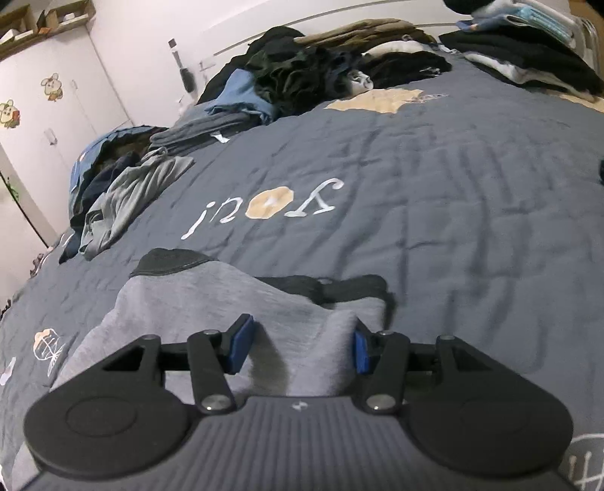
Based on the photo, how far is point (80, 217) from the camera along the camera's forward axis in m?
0.451

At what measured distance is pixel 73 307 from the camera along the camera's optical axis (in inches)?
12.15

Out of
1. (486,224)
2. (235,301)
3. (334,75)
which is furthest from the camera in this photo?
(334,75)

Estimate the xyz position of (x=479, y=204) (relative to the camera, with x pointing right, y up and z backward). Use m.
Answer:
(0.158, 0.043, -0.205)

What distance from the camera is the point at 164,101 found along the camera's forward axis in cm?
180.8

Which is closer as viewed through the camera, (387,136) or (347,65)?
(387,136)

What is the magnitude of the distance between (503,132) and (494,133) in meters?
0.018

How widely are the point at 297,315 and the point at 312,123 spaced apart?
47.2cm

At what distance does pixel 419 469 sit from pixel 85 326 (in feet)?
1.224

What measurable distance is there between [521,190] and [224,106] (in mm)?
659

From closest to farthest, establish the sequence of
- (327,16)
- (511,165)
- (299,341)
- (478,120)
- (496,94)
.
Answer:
(299,341), (511,165), (478,120), (496,94), (327,16)

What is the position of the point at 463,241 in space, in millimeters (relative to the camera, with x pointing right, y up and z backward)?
(125, 9, -186)

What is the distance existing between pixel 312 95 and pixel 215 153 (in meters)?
0.272

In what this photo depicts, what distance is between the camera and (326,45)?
967 mm

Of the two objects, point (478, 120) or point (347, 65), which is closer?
point (478, 120)

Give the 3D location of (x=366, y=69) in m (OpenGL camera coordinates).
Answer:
(0.180, 0.485, -0.610)

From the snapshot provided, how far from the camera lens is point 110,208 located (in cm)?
44.3

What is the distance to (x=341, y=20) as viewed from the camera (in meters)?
1.085

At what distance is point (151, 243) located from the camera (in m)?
0.358

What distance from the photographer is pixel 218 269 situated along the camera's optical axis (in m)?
0.172

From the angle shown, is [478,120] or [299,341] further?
[478,120]

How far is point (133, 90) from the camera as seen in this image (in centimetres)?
177.4

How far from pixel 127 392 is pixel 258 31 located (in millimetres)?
1789
